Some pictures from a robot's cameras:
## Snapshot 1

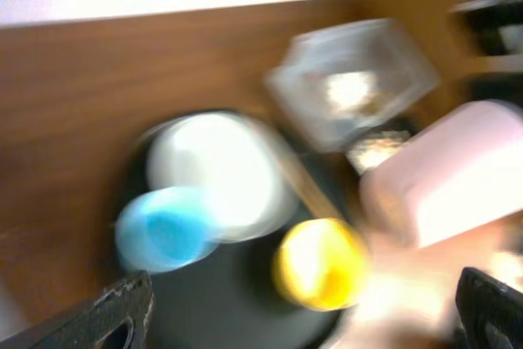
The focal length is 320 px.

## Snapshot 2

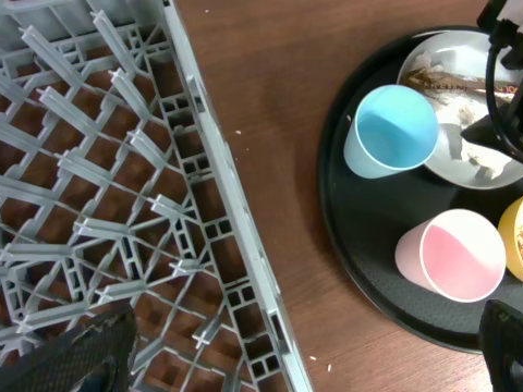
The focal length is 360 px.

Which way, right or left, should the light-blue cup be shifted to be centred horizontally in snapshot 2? Left
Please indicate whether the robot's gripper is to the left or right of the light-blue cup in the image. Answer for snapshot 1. Right
